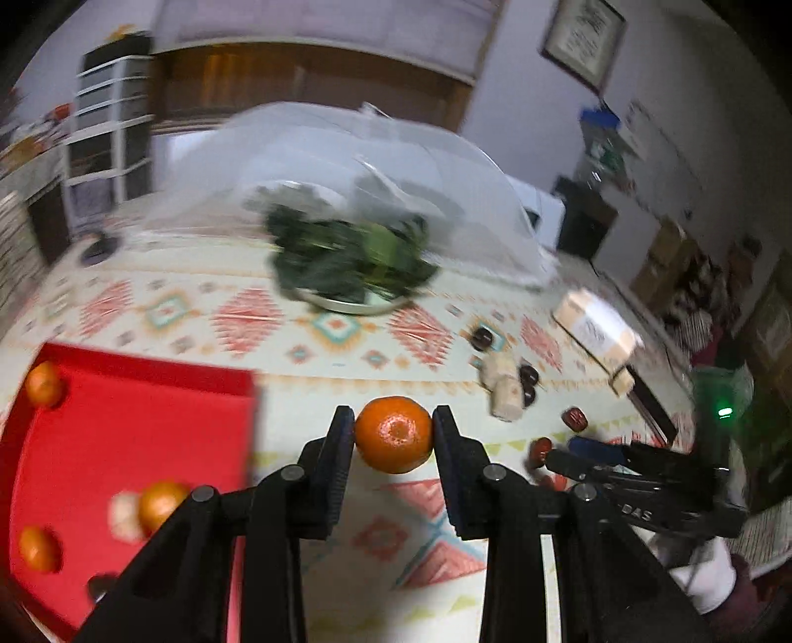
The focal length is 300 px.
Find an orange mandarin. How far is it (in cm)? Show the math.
Location: (394, 434)
Edges: (394, 395), (394, 474)
Span in the image = 474 - 395 = 79 px
Real span ≈ 3.0 cm
Distance = focal length · real span / span in the image = 300 · 3.0 / 79 = 11.4 cm
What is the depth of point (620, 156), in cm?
109.8
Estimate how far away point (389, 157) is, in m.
0.452
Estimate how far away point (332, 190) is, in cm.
46.9
